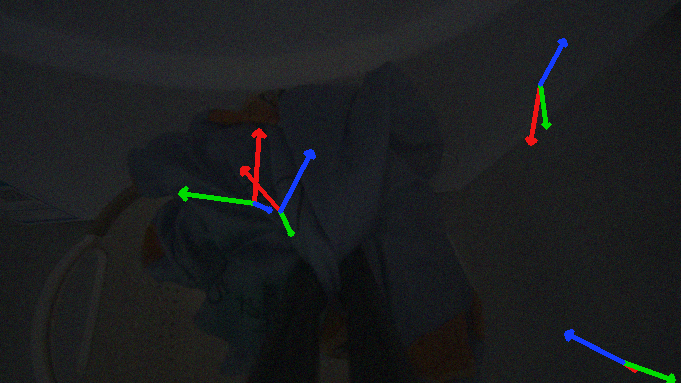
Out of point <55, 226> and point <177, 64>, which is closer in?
Point <177, 64>
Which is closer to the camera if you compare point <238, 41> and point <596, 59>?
Point <238, 41>
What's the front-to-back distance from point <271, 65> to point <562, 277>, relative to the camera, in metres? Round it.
0.21 metres
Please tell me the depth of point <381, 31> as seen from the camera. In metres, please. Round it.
0.17 metres
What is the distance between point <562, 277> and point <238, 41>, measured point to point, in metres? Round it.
0.53 metres
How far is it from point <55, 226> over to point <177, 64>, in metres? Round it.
0.34 metres
